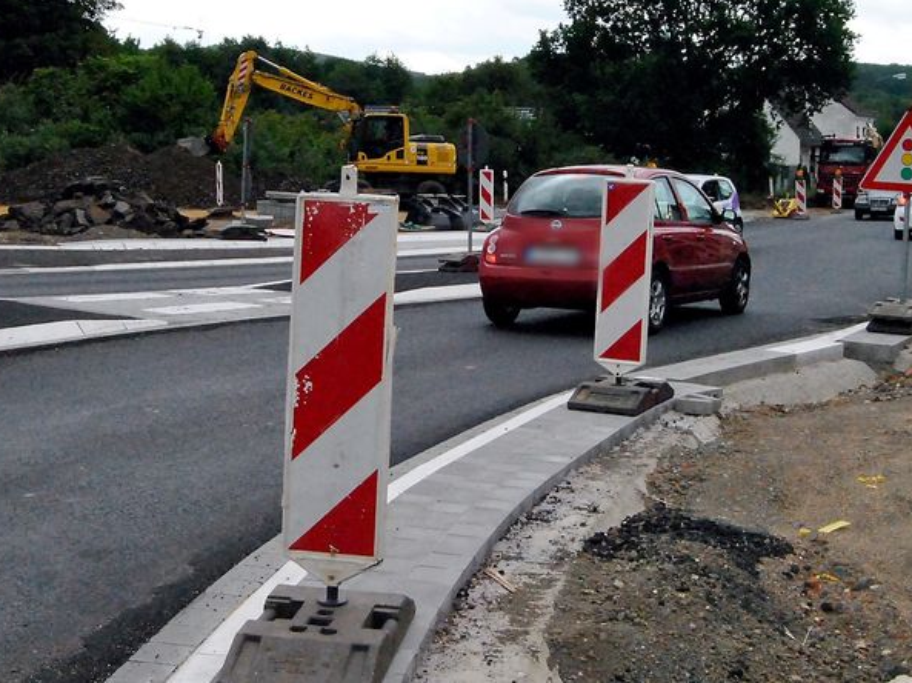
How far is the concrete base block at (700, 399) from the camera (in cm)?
882.0
